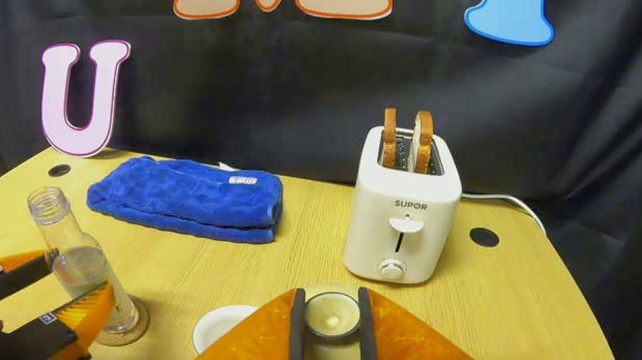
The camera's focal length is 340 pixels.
1. the lid at pixel 331,316 further than 6 cm from cam
(Y/N)
Y
2. Please determine whether the spot at pixel 303,283 is closer to the camera than the spot at pixel 319,39. (Y/N)
Y
3. please estimate depth for the spot at pixel 150,200
Give it in cm. Answer in a sentence.
The distance from the camera to the spot at pixel 150,200 is 50.4 cm.
4. Work out how far the spot at pixel 208,76 is from the camera's viewpoint. Give it in cm. Use a full sentence.
The camera's distance to the spot at pixel 208,76 comes out to 60.1 cm.
5. i need the depth for the spot at pixel 419,270
Give it in cm. Tell me briefly.
The depth of the spot at pixel 419,270 is 39.9 cm.
6. Depth estimate for the spot at pixel 441,152, please. Give it in cm. Answer in a sentence.
The image puts the spot at pixel 441,152 at a depth of 45.7 cm.
7. Measure the spot at pixel 419,270 to the lid at pixel 331,316, straight line. Give it in cm. Answer in a sentence.
A straight line from the spot at pixel 419,270 to the lid at pixel 331,316 would be 29.9 cm long.
